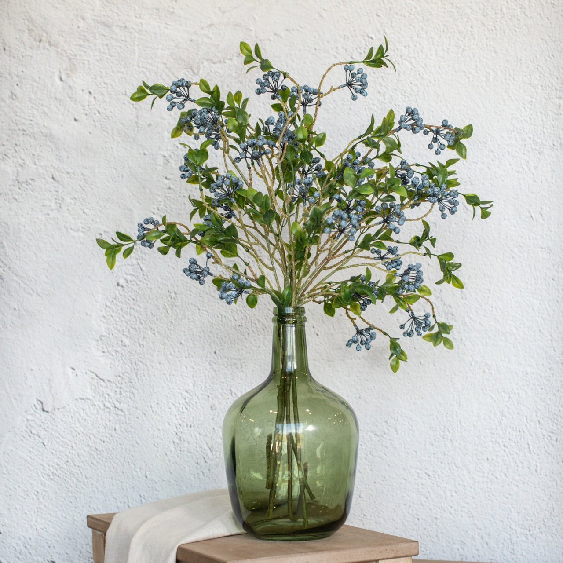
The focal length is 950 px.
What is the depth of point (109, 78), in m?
1.622
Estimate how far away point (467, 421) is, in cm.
158.5
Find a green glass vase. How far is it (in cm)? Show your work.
Position in the image: (290, 445)
Opposite edges: (289, 308), (292, 538)
Size in pixels = sqrt((292 - 289)^2 + (538 - 308)^2) = 230 px
Physical size ≈ 29.9 cm
Depth = focal length * physical size / size in pixels = 950 * 29.9 / 230 = 123.5 cm
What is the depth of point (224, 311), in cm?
160.3
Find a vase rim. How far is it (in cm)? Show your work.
Position in the image: (289, 315)
Opposite edges: (273, 315), (305, 315)
Size in pixels = 305 - 273 = 32 px
Physical size ≈ 4.2 cm
Depth = focal length * physical size / size in pixels = 950 * 4.2 / 32 = 124.7 cm
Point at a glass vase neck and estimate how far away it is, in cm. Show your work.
Position in the image: (289, 343)
Opposite edges: (289, 307), (290, 376)
Size in pixels = sqrt((290 - 289)^2 + (376 - 307)^2) = 69 px
Physical size ≈ 9.3 cm
Depth = focal length * physical size / size in pixels = 950 * 9.3 / 69 = 128.0 cm
